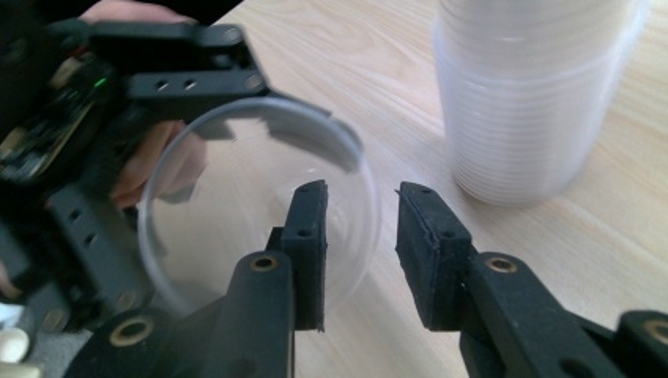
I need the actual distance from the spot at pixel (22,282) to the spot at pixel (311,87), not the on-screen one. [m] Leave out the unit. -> 0.245
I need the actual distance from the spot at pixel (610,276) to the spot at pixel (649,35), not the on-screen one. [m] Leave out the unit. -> 0.161
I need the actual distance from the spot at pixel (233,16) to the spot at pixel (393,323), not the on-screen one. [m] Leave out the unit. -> 0.415
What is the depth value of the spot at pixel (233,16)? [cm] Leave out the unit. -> 43.2
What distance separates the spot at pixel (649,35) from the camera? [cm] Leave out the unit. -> 21.1
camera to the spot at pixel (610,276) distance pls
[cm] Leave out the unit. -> 15.6
